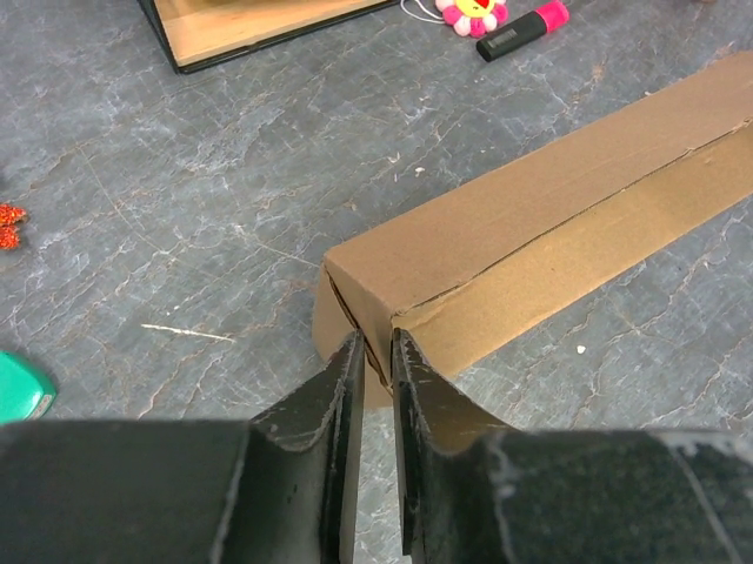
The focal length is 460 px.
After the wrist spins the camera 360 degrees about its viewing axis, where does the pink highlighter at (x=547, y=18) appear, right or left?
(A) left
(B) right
(B) right
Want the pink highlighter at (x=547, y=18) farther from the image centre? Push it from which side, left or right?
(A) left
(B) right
(A) left
